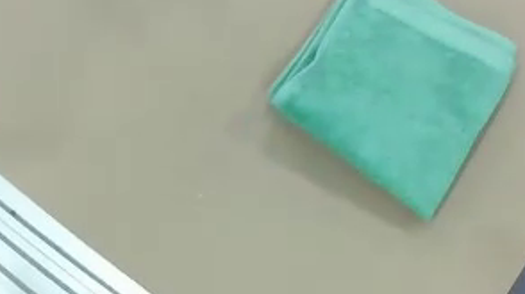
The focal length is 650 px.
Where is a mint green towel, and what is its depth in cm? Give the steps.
Pixel: (397, 82)
Edge pixels: (320, 25), (476, 136)
Apparent size = √((476 − 320)² + (136 − 25)²) = 191 px
True size ≈ 16.9 cm
Depth = focal length × true size ÷ apparent size = 650 × 16.9 ÷ 191 = 57.5 cm
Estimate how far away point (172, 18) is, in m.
0.60
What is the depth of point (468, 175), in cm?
56.2
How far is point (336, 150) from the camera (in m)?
0.54
